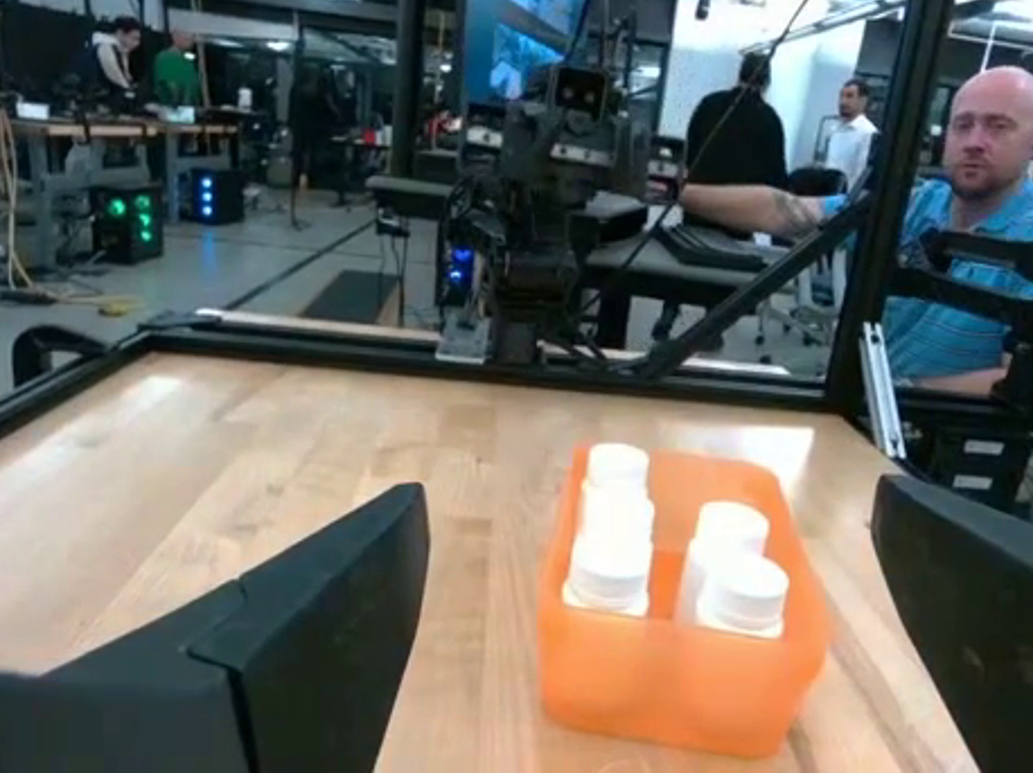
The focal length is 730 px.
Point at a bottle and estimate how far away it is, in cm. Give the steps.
Position in the image: (745, 591)
Edges: (704, 588), (786, 600)
Span in pixels = sqrt((786 - 704)^2 + (600 - 588)^2) = 83 px
Actual span: about 3.6 cm
Distance from the camera = focal length * actual span / span in pixels = 730 * 3.6 / 83 = 31.7 cm
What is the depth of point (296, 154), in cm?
488.3
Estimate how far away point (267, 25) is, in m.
4.652
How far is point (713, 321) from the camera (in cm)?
77.3
